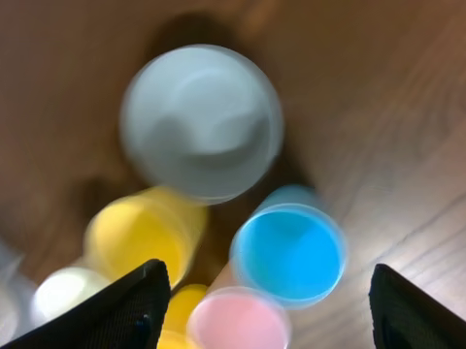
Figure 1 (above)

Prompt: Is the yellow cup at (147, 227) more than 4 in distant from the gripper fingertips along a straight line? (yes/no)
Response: Yes.

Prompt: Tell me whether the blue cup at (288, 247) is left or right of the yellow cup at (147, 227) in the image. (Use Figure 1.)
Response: right

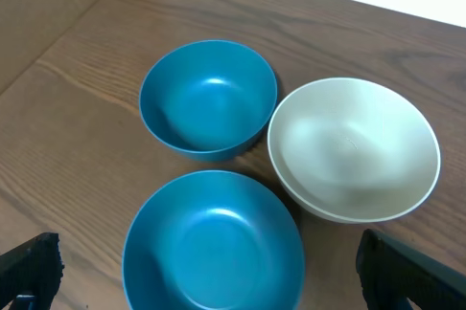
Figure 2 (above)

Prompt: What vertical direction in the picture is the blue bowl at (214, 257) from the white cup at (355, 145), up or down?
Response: down

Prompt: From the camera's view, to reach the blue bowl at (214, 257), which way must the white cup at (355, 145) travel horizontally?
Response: left

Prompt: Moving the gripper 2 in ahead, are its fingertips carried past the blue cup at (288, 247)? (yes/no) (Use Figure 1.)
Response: No.

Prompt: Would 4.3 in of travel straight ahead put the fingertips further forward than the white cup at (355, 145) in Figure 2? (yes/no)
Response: No.

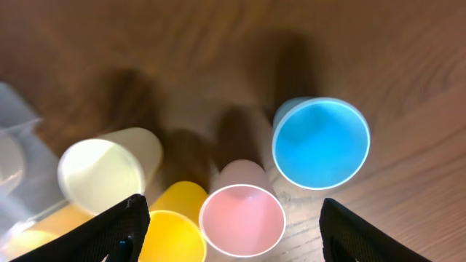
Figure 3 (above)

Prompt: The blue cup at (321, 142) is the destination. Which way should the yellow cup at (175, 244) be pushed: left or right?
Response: right

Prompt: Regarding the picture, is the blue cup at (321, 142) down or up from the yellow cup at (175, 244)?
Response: up

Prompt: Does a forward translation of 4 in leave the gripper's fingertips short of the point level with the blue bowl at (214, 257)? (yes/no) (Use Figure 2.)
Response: Yes.

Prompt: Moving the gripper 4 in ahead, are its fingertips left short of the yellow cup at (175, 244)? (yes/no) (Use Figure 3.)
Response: Yes.

